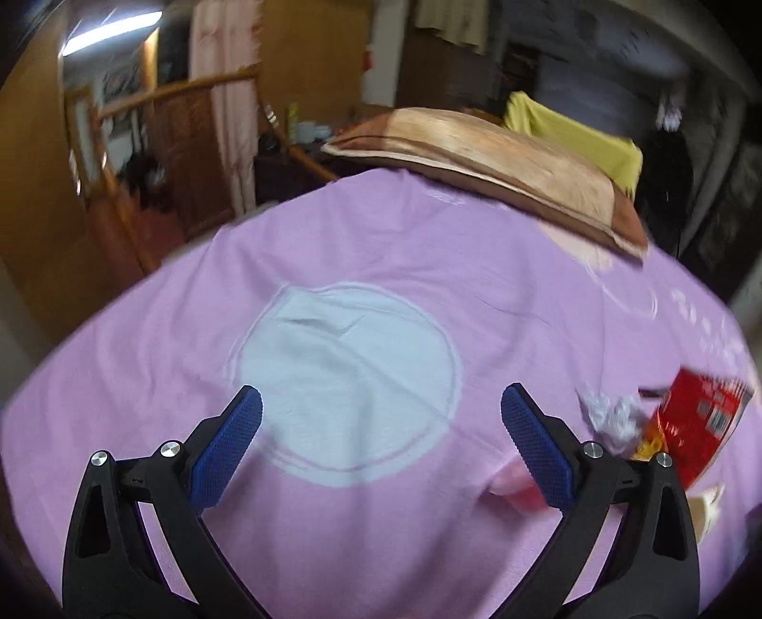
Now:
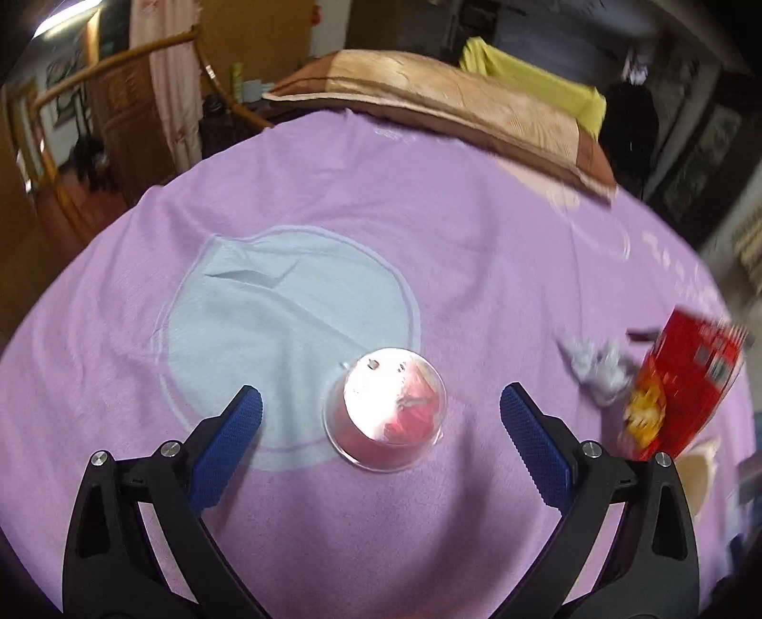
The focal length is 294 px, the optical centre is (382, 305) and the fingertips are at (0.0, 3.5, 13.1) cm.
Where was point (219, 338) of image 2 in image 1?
[289, 373]
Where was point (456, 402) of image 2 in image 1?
[486, 444]
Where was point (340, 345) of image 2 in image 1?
[394, 390]
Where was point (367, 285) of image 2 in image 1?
[419, 341]
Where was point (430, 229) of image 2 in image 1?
[474, 294]
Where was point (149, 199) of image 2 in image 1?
[222, 239]
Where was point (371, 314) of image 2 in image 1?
[421, 366]
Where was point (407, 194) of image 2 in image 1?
[456, 259]
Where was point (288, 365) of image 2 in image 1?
[349, 403]
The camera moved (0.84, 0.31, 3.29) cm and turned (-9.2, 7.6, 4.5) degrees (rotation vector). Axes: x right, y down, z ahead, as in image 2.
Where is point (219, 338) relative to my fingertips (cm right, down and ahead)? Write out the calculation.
Same point in image 1: (289, 373)
Lens distortion: too large to triangulate
Depth by eye: about 14.0 cm
Right of the camera: about -8.7 cm
Down from the camera: about 1.8 cm
From the fingertips = (right, down, depth) - fingertips = (-8.7, 1.8, 14.0) - (0.0, 3.5, 13.1) = (-8.7, -1.7, 0.9) cm
Between the fingers? no
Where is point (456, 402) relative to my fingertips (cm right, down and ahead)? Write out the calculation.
Same point in image 1: (486, 444)
Lens distortion: too large to triangulate
Depth by eye: about 14.5 cm
Right of the camera: about 3.9 cm
Down from the camera: about 5.1 cm
From the fingertips = (right, down, depth) - fingertips = (3.9, 5.1, 14.5) - (0.0, 3.5, 13.1) = (3.9, 1.6, 1.4) cm
Between the fingers? no
